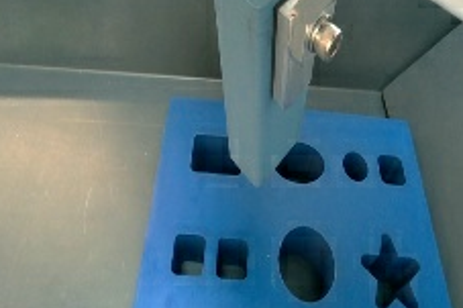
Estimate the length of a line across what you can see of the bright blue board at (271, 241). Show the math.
Physical size: about 22.7 cm
Edges: (145, 241), (433, 241)
Size in pixels = 433 - 145 = 288 px
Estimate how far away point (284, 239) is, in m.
0.254
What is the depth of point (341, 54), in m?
0.366
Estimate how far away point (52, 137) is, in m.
0.328
